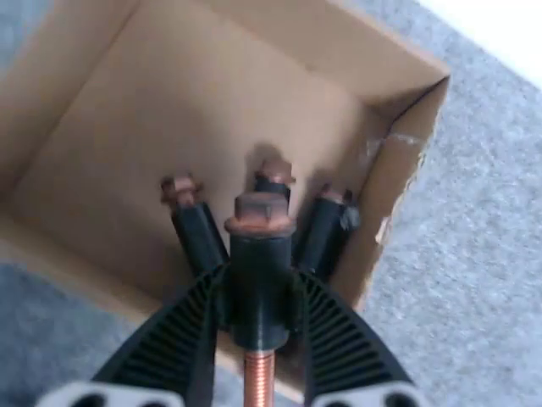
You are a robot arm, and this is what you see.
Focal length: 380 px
Prompt: Along the viewing direction, how far away is the bolt at (x=260, y=214)?
Response: Roughly 11.1 cm from the viewpoint.

Prompt: Check if point (x=264, y=32) is closer to camera than the black sleeve at (x=258, y=292). Write 1 for yes and 0 for no.
Response: 0

Prompt: What's the camera's distance to point (x=32, y=106)?
Response: 15.3 cm, roughly.

Prompt: Point (x=469, y=346) closer than 30 cm to the lens? Write 1 for yes and 0 for no.
Response: 1

Prompt: Is point (x=34, y=248) or the cardboard box at (x=128, y=111) the nearer one?
Response: Pretty sure it's point (x=34, y=248).

